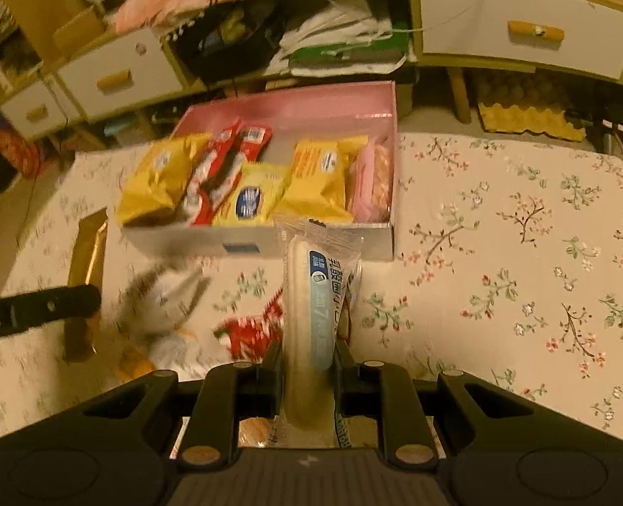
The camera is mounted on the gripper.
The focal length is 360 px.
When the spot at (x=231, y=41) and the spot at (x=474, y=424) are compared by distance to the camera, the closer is the spot at (x=474, y=424).
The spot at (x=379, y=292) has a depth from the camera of 10.8in.
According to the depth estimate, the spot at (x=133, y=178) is 12.0in from the camera.
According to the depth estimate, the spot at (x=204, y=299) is 12.1in from the camera.
